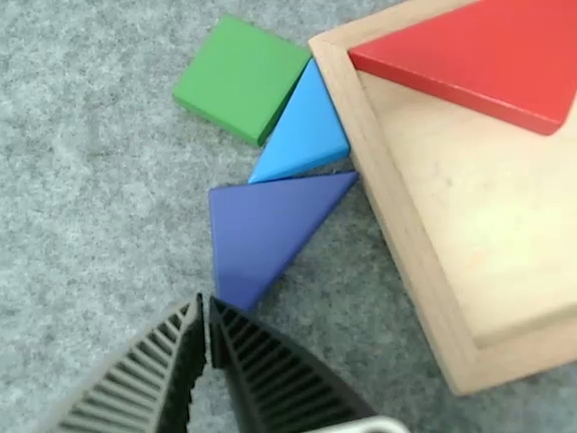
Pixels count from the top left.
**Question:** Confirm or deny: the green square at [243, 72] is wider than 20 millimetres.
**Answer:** yes

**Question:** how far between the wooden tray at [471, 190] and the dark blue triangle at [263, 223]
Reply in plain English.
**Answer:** Going straight from the wooden tray at [471, 190] to the dark blue triangle at [263, 223] covers 64 millimetres.

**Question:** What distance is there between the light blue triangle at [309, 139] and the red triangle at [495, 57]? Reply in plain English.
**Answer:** The distance separating the light blue triangle at [309, 139] and the red triangle at [495, 57] is roughly 63 millimetres.

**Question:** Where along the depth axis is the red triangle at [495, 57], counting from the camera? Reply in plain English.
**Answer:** The camera is separated from the red triangle at [495, 57] by 141 millimetres.

